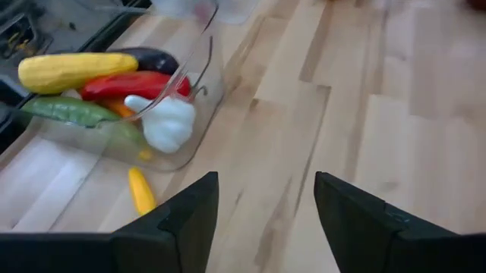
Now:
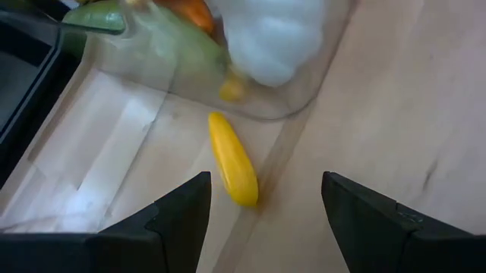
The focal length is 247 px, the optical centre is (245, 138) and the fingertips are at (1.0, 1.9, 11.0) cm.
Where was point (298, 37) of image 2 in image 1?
[181, 130]
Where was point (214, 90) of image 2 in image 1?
[134, 155]
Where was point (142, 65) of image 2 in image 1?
[85, 137]
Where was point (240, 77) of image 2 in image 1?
[150, 148]
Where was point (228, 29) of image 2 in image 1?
[144, 123]
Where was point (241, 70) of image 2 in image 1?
[151, 145]
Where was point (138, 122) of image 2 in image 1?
[76, 175]
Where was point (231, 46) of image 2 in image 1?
[146, 132]
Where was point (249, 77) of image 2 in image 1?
[155, 148]
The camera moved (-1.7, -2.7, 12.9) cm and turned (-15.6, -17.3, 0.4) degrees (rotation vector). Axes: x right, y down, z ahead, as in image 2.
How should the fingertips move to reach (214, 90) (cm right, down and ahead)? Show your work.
Match in image 1: (134, 155)
Lens distortion: small
With the camera's turn undone = (134, 155) rotated by (15.6, 17.3, -0.4) degrees = (214, 88)
Parallax in y = 88 − 90 = -2 px, too small to triangulate
Depth by eye ≈ 16.8 cm
Right of the camera = (x − centre x) × depth ÷ focal length = (214 − 245) × 16.8 ÷ 247 = -2.1 cm
Down from the camera = (y − centre y) × depth ÷ focal length = (90 − 138) × 16.8 ÷ 247 = -3.3 cm
From the fingertips = (right, down, depth) − fingertips = (-2.1, -3.3, 16.8) − (1.0, 1.9, 11.0) = (-3.1, -5.2, 5.8) cm
Between the fingers? no
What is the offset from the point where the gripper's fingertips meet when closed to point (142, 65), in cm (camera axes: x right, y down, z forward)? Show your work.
Match in image 1: (85, 137)
Lens distortion: small
With the camera's turn undone = (85, 137) rotated by (15.6, 17.3, -0.4) degrees = (172, 73)
Parallax in x = 172 − 142 = 30 px
Pixels from centre = 172 − 245 = -73 px
Depth = (focal length × move right − pixels from centre × move ahead) ÷ parallax = (247 × (-1.7) − (-73) × 12.9) ÷ 30 = (-419.9 − (-941.7)) ÷ 30 = 521.8 ÷ 30 = 17.4 cm
Right of the camera = (x − centre x) × depth ÷ focal length = (142 − 245) × 17.4 ÷ 247 = -7.3 cm
Down from the camera = (y − centre y) × depth ÷ focal length = (65 − 138) × 17.4 ÷ 247 = -5.1 cm
From the fingertips = (right, down, depth) − fingertips = (-7.3, -5.1, 17.4) − (1.0, 1.9, 11.0) = (-8.3, -7.0, 6.4) cm
Between the fingers? no
